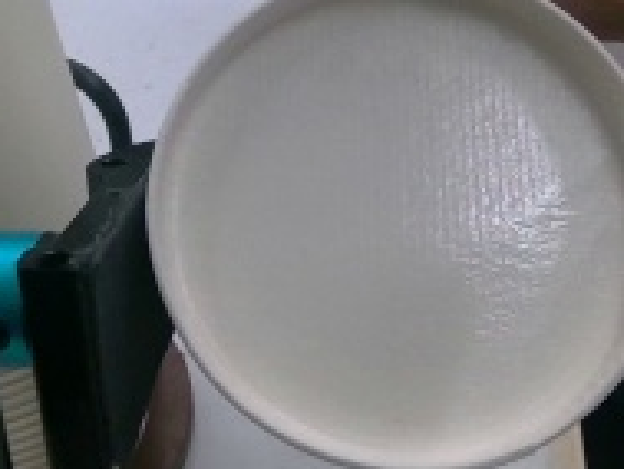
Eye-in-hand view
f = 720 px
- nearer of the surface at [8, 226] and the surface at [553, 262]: the surface at [553, 262]
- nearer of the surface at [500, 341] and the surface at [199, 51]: the surface at [500, 341]
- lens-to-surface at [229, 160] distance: 8.0 cm
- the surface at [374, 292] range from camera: 7.9 cm
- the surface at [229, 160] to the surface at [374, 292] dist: 2.2 cm
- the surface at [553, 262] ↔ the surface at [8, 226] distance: 11.8 cm
